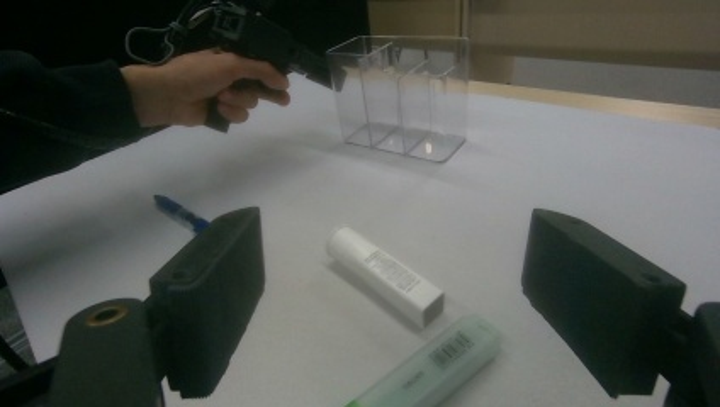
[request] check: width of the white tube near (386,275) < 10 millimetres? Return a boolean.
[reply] False
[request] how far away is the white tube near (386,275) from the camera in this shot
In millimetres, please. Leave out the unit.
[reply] 225
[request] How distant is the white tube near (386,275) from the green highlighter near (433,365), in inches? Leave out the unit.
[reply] 2.4
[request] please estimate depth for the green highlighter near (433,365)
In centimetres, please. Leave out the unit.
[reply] 17.9
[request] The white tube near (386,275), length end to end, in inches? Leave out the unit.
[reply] 3.4
